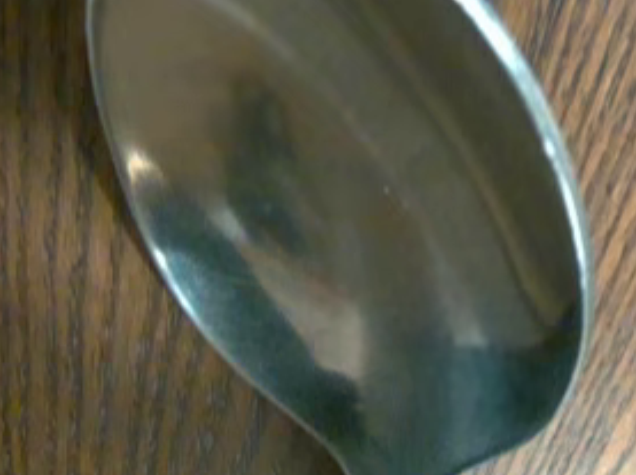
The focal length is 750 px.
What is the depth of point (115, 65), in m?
0.07
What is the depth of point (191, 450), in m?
0.09
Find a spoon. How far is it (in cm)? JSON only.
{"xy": [345, 168], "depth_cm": 6.8}
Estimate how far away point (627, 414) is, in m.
0.08
